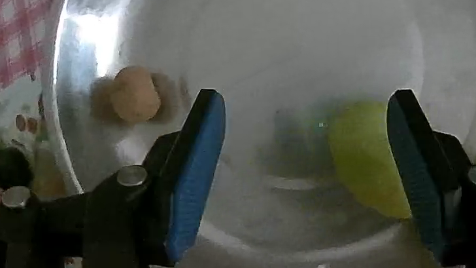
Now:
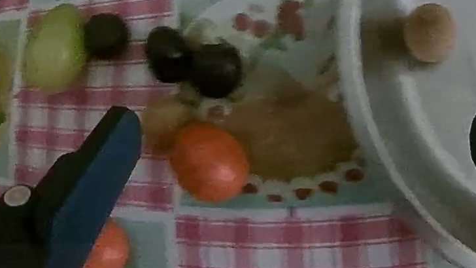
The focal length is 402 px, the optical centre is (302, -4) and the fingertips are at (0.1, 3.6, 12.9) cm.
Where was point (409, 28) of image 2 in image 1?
[112, 95]
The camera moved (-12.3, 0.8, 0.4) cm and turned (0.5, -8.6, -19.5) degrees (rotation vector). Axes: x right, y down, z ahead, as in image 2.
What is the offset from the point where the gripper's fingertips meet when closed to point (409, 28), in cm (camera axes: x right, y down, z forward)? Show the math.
Same point in image 1: (112, 95)
Lens distortion: too large to triangulate
Estimated depth ≈ 17.7 cm
Right of the camera = (x − centre x) × depth ÷ focal length = (409 − 302) × 17.7 ÷ 402 = 4.7 cm
Down from the camera = (y − centre y) × depth ÷ focal length = (28 − (-4)) × 17.7 ÷ 402 = 1.4 cm
From the fingertips = (right, down, depth) − fingertips = (4.7, 1.4, 17.7) − (0.1, 3.6, 12.9) = (4.6, -2.2, 4.8) cm
Would the fingertips close on that exact spot? no
